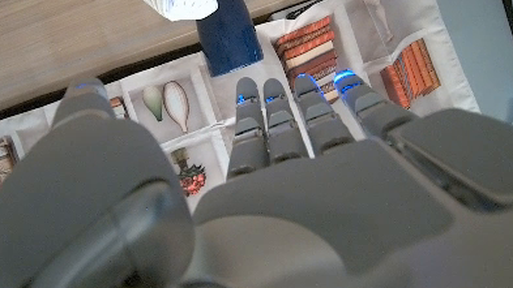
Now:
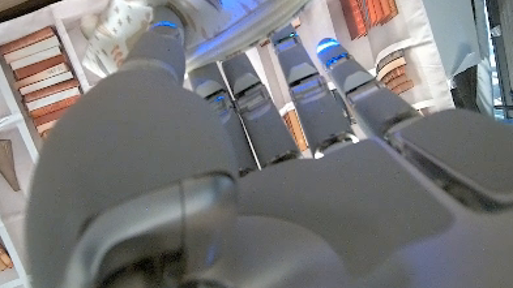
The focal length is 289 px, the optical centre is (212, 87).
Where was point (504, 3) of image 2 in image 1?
out of view
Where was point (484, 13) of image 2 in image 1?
out of view
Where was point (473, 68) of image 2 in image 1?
out of view
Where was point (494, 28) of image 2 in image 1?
out of view
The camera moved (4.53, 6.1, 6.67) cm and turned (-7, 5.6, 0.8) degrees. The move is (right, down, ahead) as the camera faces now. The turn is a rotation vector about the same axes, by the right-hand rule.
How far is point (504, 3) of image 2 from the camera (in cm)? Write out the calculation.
Same point in image 1: out of view, so can't triangulate
Depth ≈ 139.7 cm
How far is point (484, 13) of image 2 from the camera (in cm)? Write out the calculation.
Same point in image 1: out of view, so can't triangulate
Depth ≈ 148.7 cm
